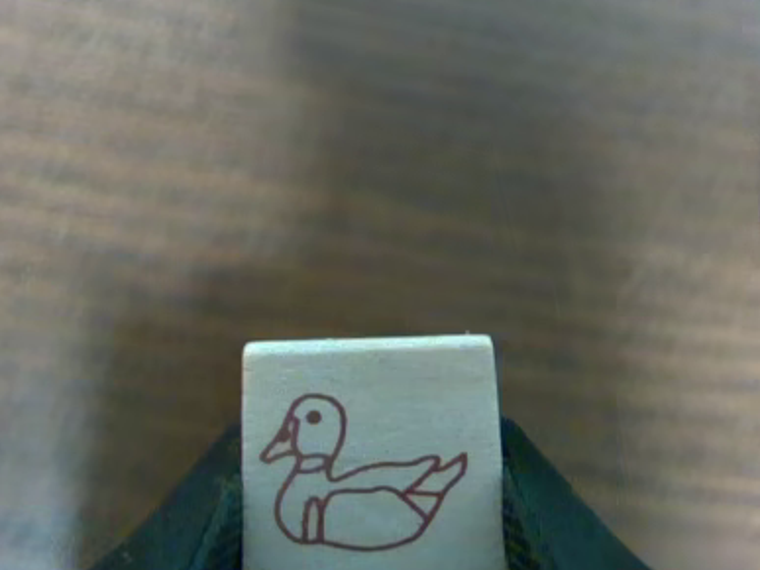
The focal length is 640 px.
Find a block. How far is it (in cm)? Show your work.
Location: (372, 413)
Edge pixels: (242, 464), (499, 459)
Size in the image = √((499 − 242)² + (464 − 459)²) = 257 px
Physical size ≈ 3.1 cm
Distance = focal length × physical size ÷ size in the image = 640 × 3.1 ÷ 257 = 7.7 cm
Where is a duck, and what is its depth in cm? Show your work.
Location: (362, 508)
Edge pixels: (264, 448), (432, 520)
Size in the image = √((432 − 264)² + (520 − 448)²) = 183 px
Physical size ≈ 2.1 cm
Distance = focal length × physical size ÷ size in the image = 640 × 2.1 ÷ 183 = 7.3 cm
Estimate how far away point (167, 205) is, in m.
0.11
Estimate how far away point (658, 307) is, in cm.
11.7
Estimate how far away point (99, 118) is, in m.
0.11
